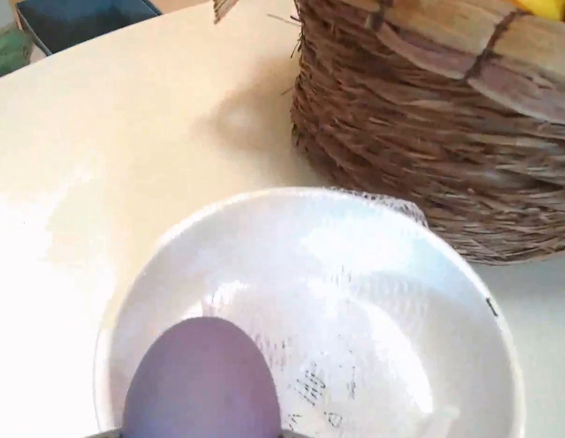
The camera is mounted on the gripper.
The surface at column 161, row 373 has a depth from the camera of 111 mm.
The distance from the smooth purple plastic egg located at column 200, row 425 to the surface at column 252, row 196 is 93 mm.
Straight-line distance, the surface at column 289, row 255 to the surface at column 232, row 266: 24 mm.
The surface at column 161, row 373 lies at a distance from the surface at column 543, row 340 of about 190 mm.
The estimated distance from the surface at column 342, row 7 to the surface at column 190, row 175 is 120 mm.
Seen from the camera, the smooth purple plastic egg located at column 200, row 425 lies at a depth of 104 mm.
